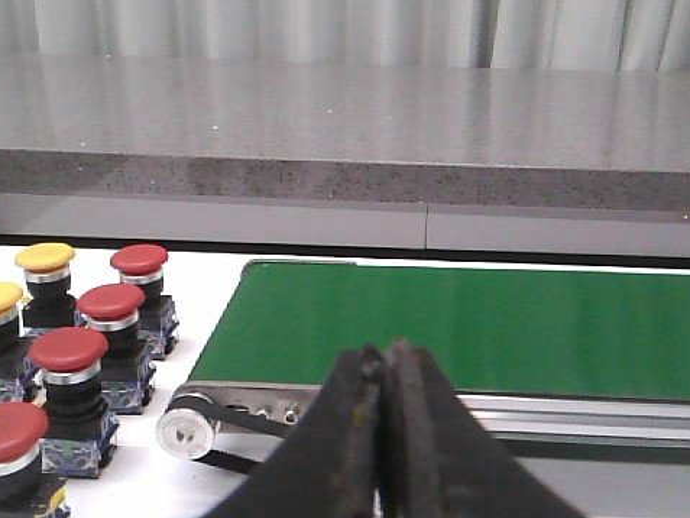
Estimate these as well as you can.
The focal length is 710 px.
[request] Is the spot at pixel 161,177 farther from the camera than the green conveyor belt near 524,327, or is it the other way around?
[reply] The spot at pixel 161,177
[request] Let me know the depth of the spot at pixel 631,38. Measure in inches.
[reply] 46 inches
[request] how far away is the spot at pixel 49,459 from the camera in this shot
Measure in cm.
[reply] 40 centimeters
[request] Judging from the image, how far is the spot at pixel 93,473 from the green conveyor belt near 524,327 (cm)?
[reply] 25 centimeters
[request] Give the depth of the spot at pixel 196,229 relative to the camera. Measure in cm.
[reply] 70 centimeters
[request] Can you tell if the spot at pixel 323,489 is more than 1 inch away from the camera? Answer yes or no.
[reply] Yes
